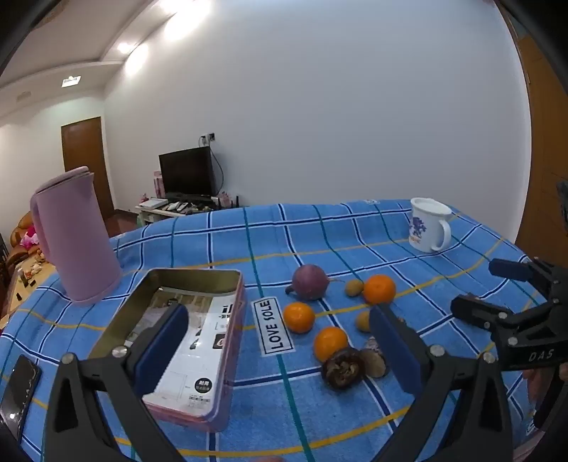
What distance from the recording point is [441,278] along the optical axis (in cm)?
29.3

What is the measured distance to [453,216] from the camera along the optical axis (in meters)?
0.438

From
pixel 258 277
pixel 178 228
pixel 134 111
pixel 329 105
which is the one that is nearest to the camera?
pixel 258 277

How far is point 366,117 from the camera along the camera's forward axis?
108.9 cm

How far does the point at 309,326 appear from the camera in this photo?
23.6 cm

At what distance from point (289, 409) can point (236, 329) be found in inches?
4.06

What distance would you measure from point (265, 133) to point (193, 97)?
2.981ft

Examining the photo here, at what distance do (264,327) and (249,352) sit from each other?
0.040m

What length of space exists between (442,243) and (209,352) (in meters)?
0.473

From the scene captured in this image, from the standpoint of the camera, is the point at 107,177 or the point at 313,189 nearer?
the point at 313,189

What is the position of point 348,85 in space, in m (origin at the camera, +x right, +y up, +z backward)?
(0.441, 0.990, -1.043)

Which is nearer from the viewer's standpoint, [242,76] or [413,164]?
[413,164]

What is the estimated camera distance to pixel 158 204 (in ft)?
6.556

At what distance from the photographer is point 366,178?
4.132 ft

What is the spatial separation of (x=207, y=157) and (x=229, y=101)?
1.708ft

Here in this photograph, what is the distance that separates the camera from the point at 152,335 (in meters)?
0.077

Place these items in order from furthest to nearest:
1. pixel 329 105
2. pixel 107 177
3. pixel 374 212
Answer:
pixel 107 177 → pixel 329 105 → pixel 374 212

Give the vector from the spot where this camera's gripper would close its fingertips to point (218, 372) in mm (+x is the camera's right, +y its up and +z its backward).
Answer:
(-49, -72, -21)

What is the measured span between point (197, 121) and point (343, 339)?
6.920ft

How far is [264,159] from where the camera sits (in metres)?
1.557

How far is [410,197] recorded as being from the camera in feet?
3.813

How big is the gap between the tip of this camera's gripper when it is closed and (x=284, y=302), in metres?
0.168

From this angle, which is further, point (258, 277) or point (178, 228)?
point (178, 228)

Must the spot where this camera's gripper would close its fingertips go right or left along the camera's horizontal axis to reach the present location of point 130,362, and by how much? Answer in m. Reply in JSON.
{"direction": "left", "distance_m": 0.056}

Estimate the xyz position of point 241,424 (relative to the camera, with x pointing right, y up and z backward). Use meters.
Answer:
(-0.033, -0.163, -0.143)

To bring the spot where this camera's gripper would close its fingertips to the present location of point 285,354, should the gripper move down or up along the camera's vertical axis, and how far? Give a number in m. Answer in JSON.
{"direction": "down", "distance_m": 0.087}

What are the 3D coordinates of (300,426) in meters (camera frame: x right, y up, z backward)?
(0.019, -0.159, -0.138)
